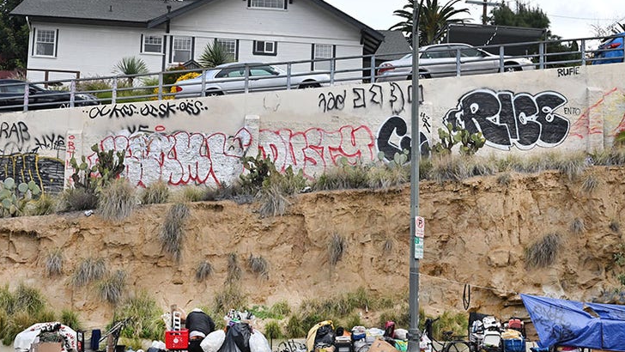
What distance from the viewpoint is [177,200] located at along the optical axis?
27.3m

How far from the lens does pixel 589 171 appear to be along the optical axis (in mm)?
25713

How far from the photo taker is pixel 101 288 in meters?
25.6

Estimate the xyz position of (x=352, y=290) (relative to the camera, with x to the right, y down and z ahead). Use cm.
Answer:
(99, 285, 2513)

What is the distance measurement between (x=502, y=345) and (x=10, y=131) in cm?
1737

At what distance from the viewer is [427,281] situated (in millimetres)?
24828

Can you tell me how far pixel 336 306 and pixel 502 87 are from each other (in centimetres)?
837

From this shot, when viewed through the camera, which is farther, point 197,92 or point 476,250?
point 197,92

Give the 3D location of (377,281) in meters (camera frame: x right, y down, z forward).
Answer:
(1.62, 2.63, 25.28)

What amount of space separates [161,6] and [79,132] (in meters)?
16.8

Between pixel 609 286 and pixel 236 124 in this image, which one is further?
pixel 236 124

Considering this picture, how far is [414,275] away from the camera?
69.3ft

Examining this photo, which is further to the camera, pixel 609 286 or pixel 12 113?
pixel 12 113

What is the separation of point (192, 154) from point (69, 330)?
999cm

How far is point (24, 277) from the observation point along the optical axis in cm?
2646

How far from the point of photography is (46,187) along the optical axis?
29.7 m

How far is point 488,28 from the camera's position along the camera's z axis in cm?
4024

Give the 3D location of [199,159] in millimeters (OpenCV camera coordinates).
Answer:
(-3229, -482, 29203)

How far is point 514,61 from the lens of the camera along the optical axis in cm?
3006

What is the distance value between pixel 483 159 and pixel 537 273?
11.7ft

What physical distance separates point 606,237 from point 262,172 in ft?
30.0

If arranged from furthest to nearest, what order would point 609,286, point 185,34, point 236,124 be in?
point 185,34
point 236,124
point 609,286

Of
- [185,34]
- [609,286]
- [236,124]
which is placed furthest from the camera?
[185,34]
